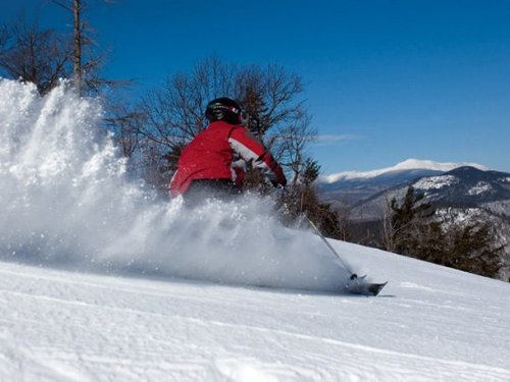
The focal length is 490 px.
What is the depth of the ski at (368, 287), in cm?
436.7
